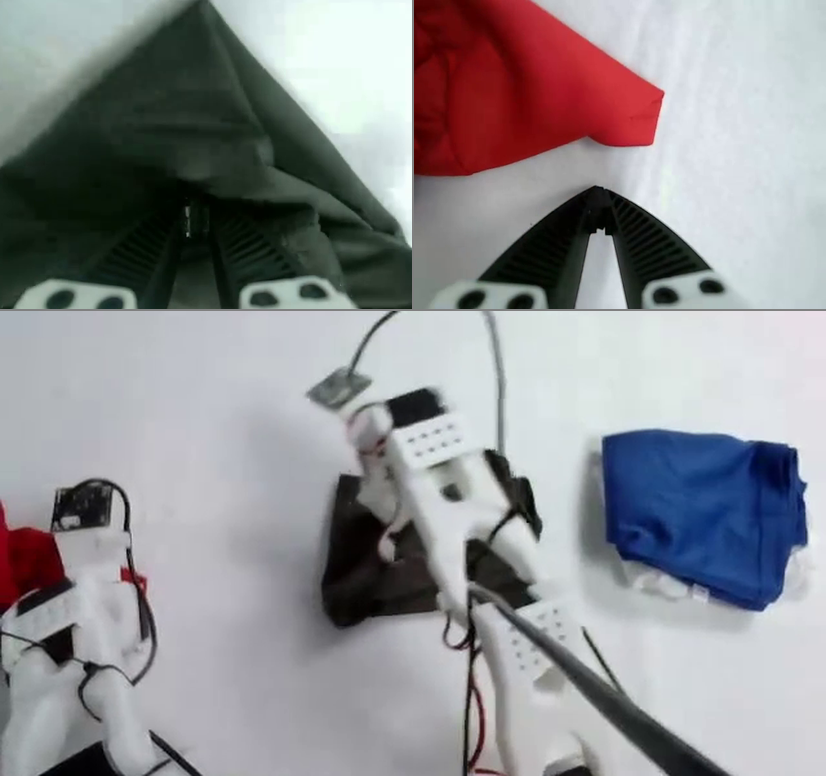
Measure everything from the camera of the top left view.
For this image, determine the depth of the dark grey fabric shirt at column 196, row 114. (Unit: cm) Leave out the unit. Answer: 12.1
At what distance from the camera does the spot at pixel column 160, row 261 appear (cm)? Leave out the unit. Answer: 9.2
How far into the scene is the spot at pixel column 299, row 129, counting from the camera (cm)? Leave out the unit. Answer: 12.2
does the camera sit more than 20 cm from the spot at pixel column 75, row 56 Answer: no
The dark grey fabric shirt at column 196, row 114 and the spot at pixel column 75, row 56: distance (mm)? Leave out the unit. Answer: 50
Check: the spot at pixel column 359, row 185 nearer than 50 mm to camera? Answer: no
